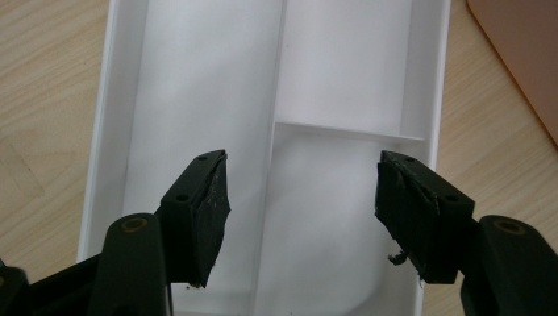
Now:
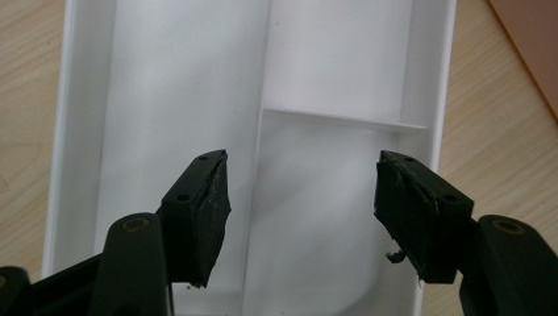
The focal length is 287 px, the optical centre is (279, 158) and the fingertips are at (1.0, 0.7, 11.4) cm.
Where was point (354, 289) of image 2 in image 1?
[359, 291]
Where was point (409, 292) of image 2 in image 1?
[411, 294]
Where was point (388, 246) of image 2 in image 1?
[391, 250]
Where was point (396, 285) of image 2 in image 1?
[399, 287]
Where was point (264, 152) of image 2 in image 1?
[276, 163]
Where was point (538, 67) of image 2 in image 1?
[528, 85]
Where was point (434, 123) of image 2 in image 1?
[431, 135]
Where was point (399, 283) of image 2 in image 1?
[401, 286]
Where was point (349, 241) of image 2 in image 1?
[354, 245]
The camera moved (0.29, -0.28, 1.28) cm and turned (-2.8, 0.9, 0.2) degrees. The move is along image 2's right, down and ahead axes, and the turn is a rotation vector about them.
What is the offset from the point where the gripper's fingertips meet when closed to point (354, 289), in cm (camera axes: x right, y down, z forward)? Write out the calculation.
Same point in image 1: (359, 291)
Lens distortion: small
With the camera's turn undone = (359, 291) rotated by (2.8, -0.9, -0.2) degrees = (353, 274)
Parallax in y = 274 - 289 = -15 px
Pixels from centre = 274 - 158 = 116 px
Depth = (focal length * move down - pixels from centre * move ahead) / parallax = (287 * (-0.28) - 116 * 1.28) / (-15) = (-80.36 - 148.48) / (-15) = -228.84 / (-15) = 15.3 cm
Right of the camera = (x - centre x) * depth / focal length = (354 - 279) * 15.3 / 287 = 4.0 cm
Down from the camera = (y - centre y) * depth / focal length = (289 - 158) * 15.3 / 287 = 7.0 cm
From the fingertips = (right, down, depth) - fingertips = (4.0, 7.0, 15.3) - (1.0, 0.7, 11.4) = (3.0, 6.3, 3.9) cm
Is that point where the fingertips would close? no
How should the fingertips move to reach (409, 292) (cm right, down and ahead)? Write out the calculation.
Same point in image 1: (411, 294)
Lens distortion: small
With the camera's turn undone = (411, 294) rotated by (2.8, -0.9, -0.2) degrees = (403, 276)
Parallax in y = 276 - 292 = -16 px
Pixels from centre = 276 - 158 = 118 px
Depth = (focal length * move down - pixels from centre * move ahead) / parallax = (287 * (-0.28) - 118 * 1.28) / (-16) = (-80.36 - 151.04) / (-16) = -231.4 / (-16) = 14.5 cm
Right of the camera = (x - centre x) * depth / focal length = (409 - 279) * 14.5 / 287 = 6.6 cm
Down from the camera = (y - centre y) * depth / focal length = (292 - 158) * 14.5 / 287 = 6.8 cm
From the fingertips = (right, down, depth) - fingertips = (6.6, 6.8, 14.5) - (1.0, 0.7, 11.4) = (5.6, 6.1, 3.1) cm
Is that point where the fingertips would close? no
